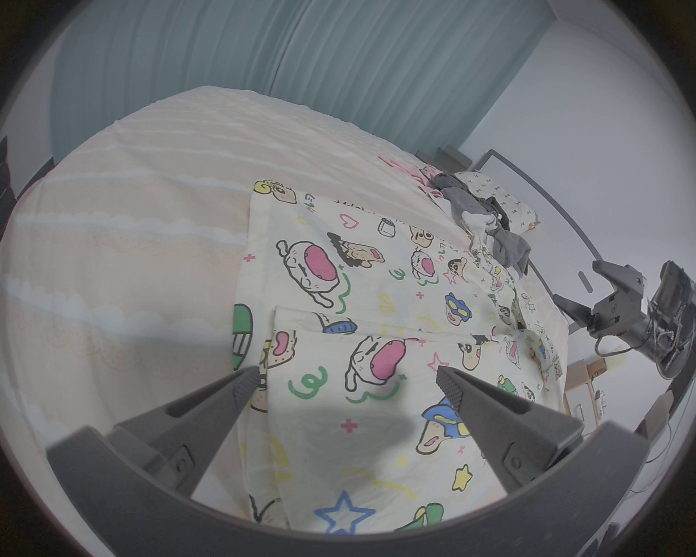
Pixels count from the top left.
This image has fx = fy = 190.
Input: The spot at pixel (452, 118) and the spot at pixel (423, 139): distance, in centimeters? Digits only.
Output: 34.3
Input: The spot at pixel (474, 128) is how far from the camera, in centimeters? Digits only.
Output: 129.8
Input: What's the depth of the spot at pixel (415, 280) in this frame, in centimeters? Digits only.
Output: 19.0
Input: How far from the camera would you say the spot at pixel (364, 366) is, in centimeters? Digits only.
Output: 10.8
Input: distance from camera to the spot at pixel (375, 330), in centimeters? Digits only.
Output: 12.5
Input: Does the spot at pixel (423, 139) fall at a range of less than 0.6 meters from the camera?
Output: no
